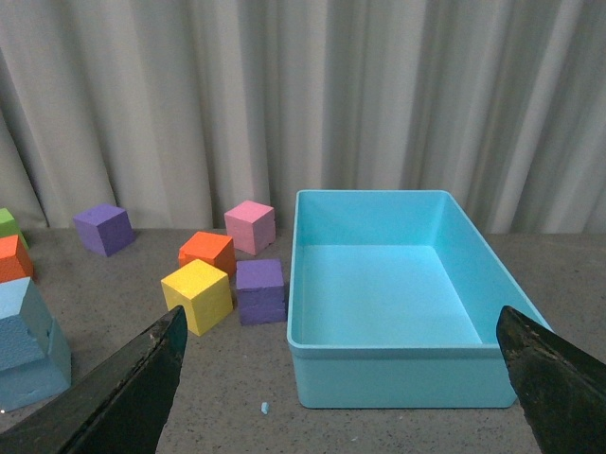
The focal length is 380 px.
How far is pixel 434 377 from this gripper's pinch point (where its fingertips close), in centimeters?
29.2

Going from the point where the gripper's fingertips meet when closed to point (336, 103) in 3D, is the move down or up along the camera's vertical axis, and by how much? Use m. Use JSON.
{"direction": "up", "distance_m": 0.238}

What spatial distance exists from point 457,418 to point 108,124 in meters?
0.67

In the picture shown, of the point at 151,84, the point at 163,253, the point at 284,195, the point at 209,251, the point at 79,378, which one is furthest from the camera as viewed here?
the point at 284,195

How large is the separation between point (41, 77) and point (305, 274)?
0.50 metres

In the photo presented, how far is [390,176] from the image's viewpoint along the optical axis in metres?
0.67

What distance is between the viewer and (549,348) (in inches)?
3.16

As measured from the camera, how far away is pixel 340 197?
24.27 inches

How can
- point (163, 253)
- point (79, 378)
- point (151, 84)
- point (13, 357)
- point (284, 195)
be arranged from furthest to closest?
point (284, 195)
point (163, 253)
point (151, 84)
point (79, 378)
point (13, 357)

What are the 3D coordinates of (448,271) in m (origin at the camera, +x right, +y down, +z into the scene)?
(0.221, 0.062, 0.575)

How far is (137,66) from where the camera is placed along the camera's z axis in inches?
22.43

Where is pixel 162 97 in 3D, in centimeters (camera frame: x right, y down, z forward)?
(-22.4, -21.3, 59.5)

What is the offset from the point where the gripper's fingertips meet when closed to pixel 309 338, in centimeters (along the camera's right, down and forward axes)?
(-0.1, 10.9, 36.3)

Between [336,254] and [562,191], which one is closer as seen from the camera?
[336,254]

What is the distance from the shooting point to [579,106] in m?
0.62

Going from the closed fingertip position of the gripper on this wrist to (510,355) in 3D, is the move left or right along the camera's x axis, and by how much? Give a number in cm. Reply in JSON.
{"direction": "right", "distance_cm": 4.4}

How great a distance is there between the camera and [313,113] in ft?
2.07

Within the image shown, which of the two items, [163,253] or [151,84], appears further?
[163,253]

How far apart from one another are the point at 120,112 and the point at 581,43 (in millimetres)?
738

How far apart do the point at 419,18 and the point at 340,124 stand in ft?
0.65

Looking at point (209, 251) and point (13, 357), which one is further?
point (209, 251)

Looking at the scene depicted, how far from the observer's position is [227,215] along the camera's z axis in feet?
2.08

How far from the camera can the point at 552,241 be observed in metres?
0.67

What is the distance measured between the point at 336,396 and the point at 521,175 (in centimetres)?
52.5

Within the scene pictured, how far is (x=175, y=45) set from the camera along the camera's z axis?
1.872 feet

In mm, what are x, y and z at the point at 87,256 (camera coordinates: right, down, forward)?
(-361, 42, 626)

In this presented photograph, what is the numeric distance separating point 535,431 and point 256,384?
35.7cm
